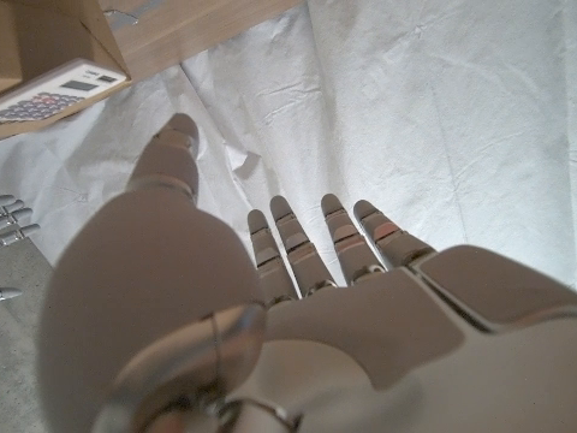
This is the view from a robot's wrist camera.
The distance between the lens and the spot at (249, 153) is 0.666 m.
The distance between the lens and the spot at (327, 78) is 0.583 m.
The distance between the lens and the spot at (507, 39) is 0.524 m.
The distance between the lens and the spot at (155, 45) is 0.450 m.
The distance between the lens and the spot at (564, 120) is 0.567 m.
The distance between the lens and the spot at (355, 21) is 0.536 m.
